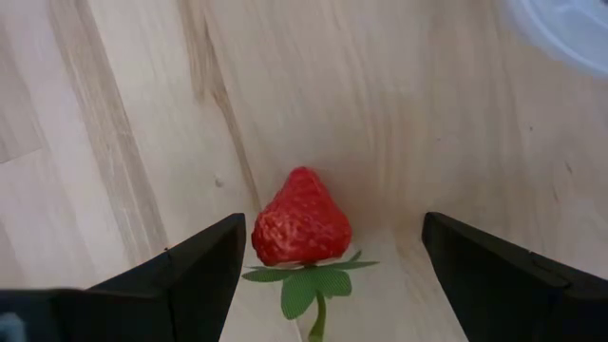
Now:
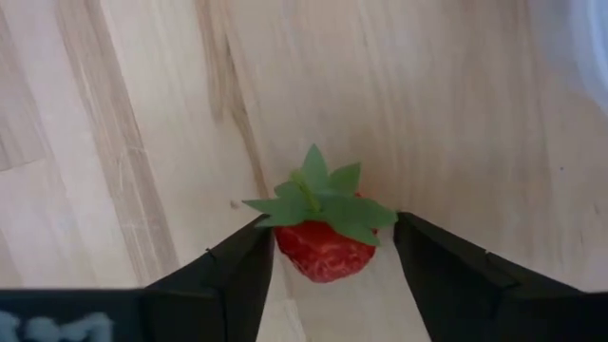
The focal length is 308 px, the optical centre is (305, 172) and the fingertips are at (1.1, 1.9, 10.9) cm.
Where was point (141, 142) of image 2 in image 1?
[129, 126]
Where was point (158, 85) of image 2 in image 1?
[143, 72]
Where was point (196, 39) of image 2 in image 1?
[177, 25]
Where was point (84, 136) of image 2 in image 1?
[76, 124]
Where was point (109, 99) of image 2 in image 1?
[98, 87]
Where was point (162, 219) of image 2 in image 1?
[152, 201]
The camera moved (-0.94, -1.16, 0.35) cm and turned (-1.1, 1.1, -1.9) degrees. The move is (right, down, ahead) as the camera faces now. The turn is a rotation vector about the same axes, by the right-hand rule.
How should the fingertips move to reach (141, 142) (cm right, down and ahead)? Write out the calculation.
Match in image 1: (129, 126)
Lens distortion: small
Without the rotation = (129, 126) rotated by (1.1, -1.1, 1.9) degrees = (122, 113)
Disparity in y = 113 − 142 = -29 px
Pixels from centre = 113 − 172 = -59 px
Depth = (focal length × move down − pixels from centre × move ahead) / disparity = (308 × (-1.16) − (-59) × 0.35) / (-29) = (-357.28 − (-20.65)) / (-29) = -336.63 / (-29) = 11.6 cm
Right of the camera = (x − centre x) × depth / focal length = (141 − 305) × 11.6 / 308 = -6.2 cm
Down from the camera = (y − centre y) × depth / focal length = (142 − 172) × 11.6 / 308 = -1.1 cm
Offset = (right, down, depth) − fingertips = (-6.2, -1.1, 11.6) − (1.1, 1.9, 10.9) = (-7.3, -3.0, 0.7) cm
Is that point where the fingertips would close? no
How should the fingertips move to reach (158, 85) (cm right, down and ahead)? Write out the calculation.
Match in image 1: (143, 72)
Lens distortion: small
Without the rotation = (143, 72) rotated by (1.1, -1.1, 1.9) degrees = (138, 59)
Disparity in y = 59 − 85 = -26 px
Pixels from centre = 59 − 172 = -113 px
Depth = (focal length × move down − pixels from centre × move ahead) / disparity = (308 × (-1.16) − (-113) × 0.35) / (-26) = (-357.28 − (-39.55)) / (-26) = -317.73 / (-26) = 12.2 cm
Right of the camera = (x − centre x) × depth / focal length = (158 − 305) × 12.2 / 308 = -5.8 cm
Down from the camera = (y − centre y) × depth / focal length = (85 − 172) × 12.2 / 308 = -3.4 cm
Offset = (right, down, depth) − fingertips = (-5.8, -3.4, 12.2) − (1.1, 1.9, 10.9) = (-6.9, -5.3, 1.3) cm
Is that point where the fingertips would close? no
